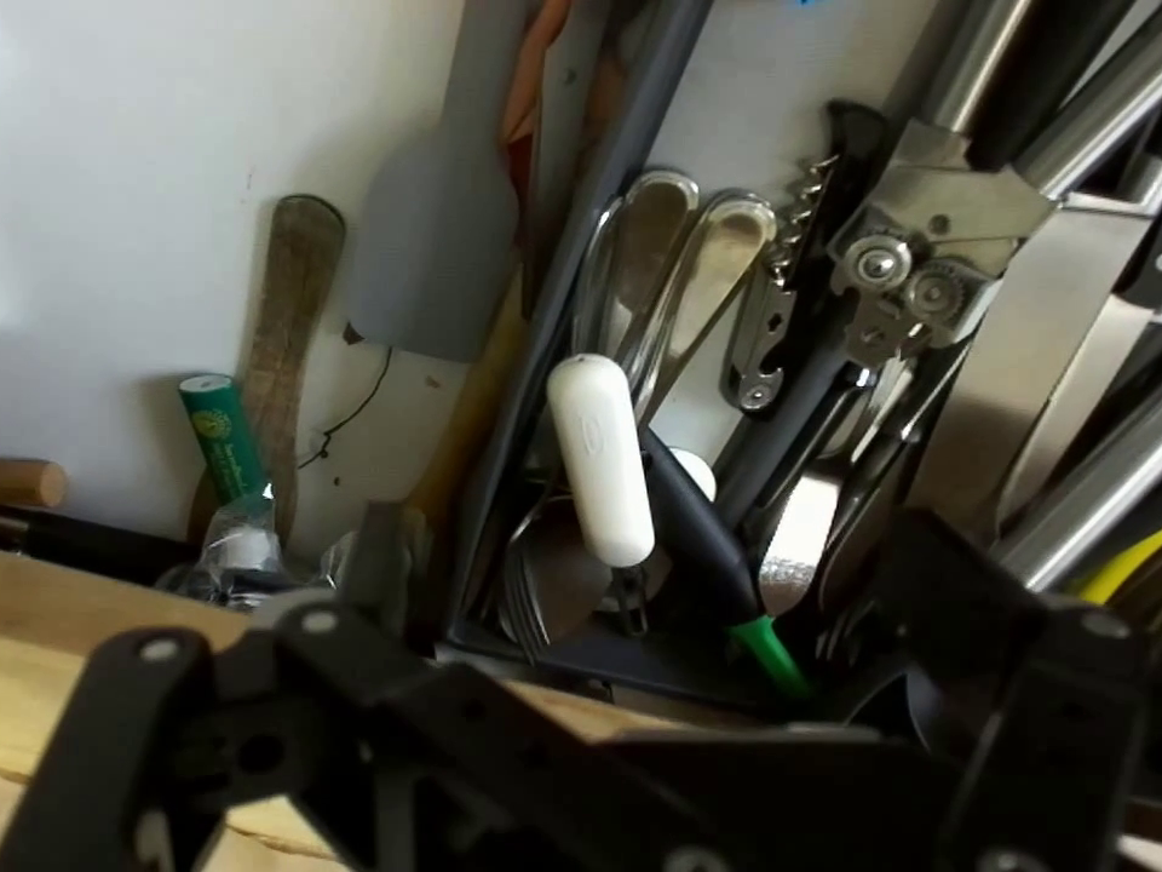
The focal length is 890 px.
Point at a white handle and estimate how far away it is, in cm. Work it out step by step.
Pixel: (587, 383)
Edge pixels: (566, 468), (640, 453)
Apparent span = √((640 - 566)² + (468 - 453)²) = 76 px
True span ≈ 2.8 cm
Distance = focal length × true span / apparent span = 890 × 2.8 / 76 = 32.8 cm
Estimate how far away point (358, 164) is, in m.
0.320
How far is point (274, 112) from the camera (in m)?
0.312
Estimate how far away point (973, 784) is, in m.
0.078
